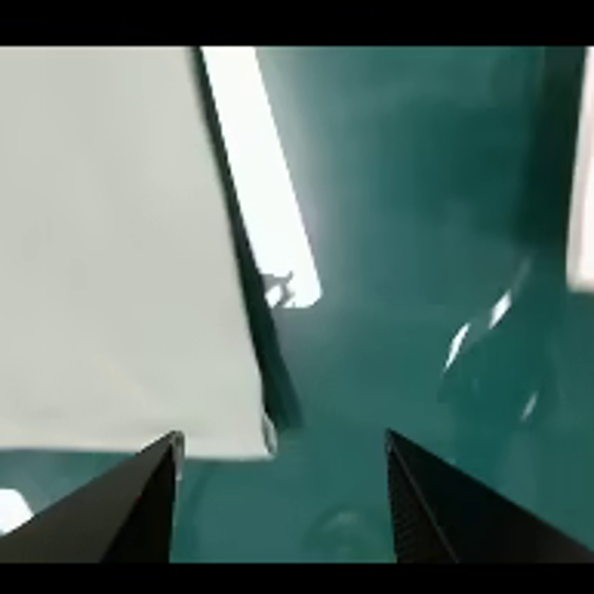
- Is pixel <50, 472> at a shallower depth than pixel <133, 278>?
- no
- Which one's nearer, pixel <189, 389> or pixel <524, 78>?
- pixel <524, 78>
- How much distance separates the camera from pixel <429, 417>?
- 10.3 inches
